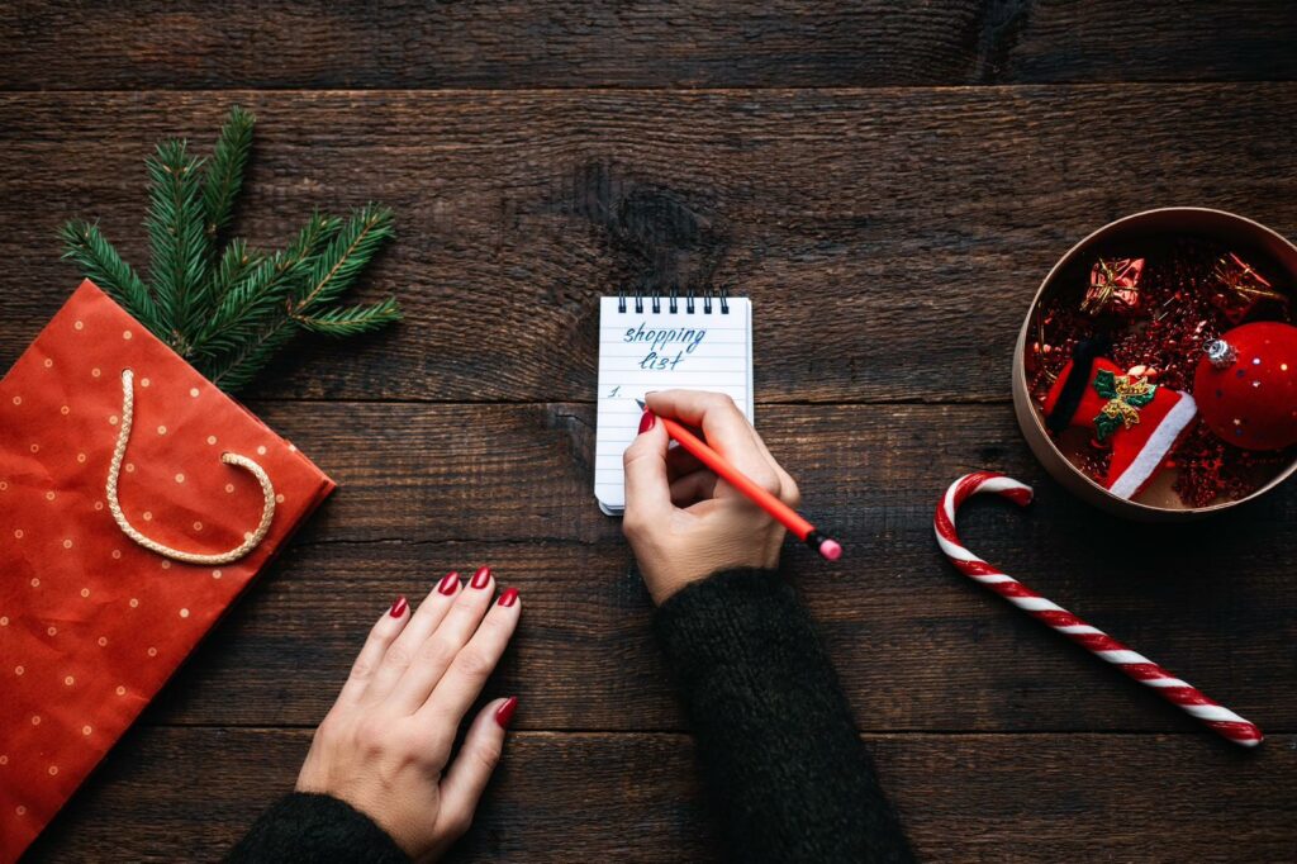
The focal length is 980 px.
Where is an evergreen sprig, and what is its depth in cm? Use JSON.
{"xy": [233, 276], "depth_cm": 65.5}
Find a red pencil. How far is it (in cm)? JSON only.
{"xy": [752, 490], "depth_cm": 54.8}
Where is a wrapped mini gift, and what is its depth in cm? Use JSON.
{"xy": [1240, 288], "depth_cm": 59.5}
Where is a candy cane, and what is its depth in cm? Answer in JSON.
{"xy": [1069, 618], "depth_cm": 63.2}
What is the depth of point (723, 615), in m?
0.57
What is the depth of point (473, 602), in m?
0.65
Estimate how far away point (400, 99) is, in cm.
67.7
